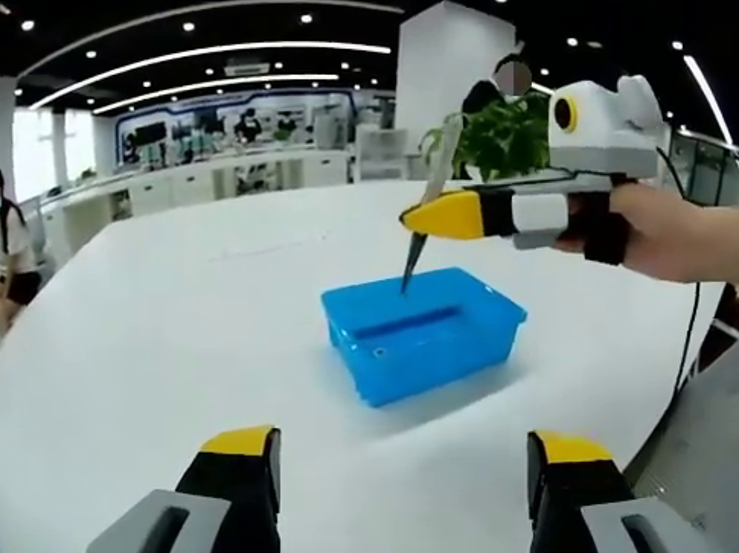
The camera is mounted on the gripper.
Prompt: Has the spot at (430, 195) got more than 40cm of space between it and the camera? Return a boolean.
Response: false

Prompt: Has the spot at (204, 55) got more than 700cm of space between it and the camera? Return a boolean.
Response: false

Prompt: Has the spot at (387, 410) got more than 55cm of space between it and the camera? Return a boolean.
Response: false

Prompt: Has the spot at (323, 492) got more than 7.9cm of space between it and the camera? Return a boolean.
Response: true

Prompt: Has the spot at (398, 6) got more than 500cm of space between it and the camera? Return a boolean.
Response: false

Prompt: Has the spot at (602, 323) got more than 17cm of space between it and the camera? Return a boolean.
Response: true

